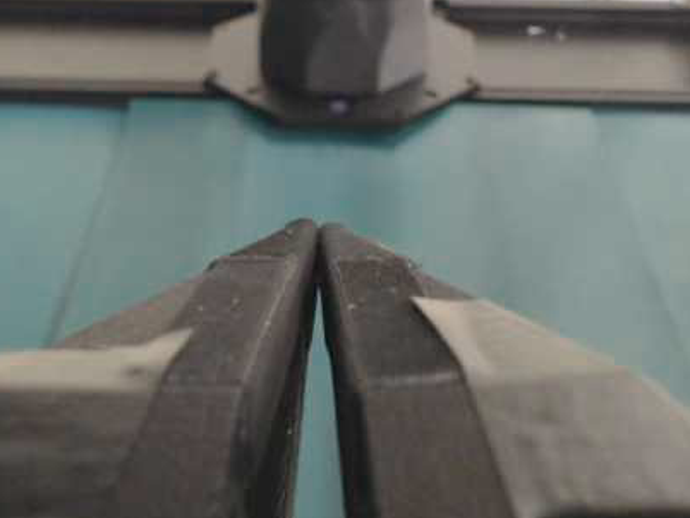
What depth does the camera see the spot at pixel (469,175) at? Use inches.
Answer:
around 29.0 in
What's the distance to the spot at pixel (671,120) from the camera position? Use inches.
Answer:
around 31.9 in
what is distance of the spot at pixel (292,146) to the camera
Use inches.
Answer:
around 30.0 in
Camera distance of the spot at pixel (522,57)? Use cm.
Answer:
around 88.2 cm
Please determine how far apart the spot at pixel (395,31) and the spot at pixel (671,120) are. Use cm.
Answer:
around 22.0 cm
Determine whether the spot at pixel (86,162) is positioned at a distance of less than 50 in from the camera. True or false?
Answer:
true
